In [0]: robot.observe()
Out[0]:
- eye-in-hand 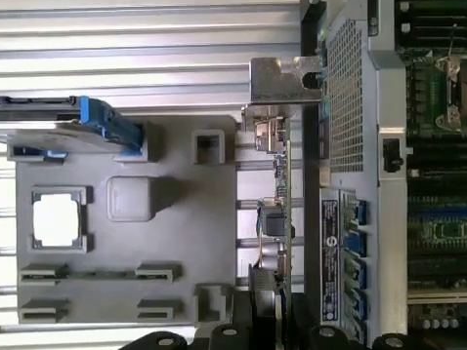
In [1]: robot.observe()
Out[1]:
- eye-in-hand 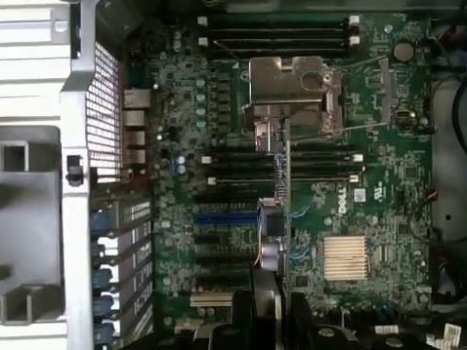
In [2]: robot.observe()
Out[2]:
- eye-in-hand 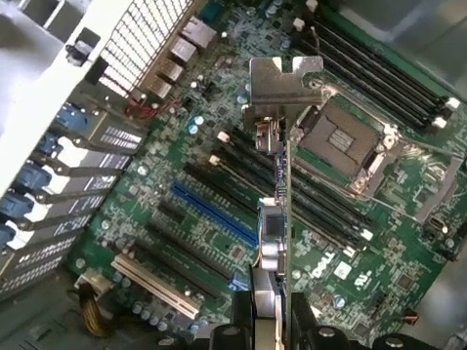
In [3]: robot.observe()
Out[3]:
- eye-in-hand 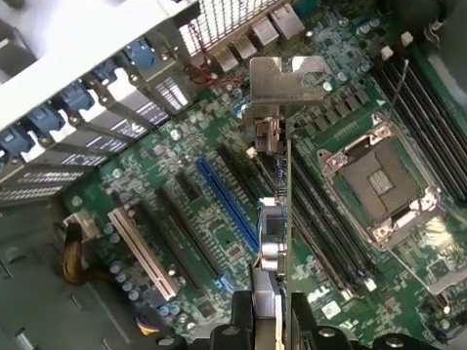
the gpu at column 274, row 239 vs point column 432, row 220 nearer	gpu at column 274, row 239
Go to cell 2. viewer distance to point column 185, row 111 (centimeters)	34.0
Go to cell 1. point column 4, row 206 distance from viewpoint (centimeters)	40.2
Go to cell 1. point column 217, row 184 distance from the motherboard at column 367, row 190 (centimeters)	15.2
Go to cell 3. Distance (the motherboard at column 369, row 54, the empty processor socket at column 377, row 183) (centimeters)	10.8
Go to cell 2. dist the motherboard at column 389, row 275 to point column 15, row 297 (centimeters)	30.1
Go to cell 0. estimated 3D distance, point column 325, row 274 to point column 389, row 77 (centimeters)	21.6
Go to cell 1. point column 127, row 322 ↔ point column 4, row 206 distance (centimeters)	20.5
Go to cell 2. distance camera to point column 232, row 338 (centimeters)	10.0
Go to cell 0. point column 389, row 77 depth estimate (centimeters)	21.9
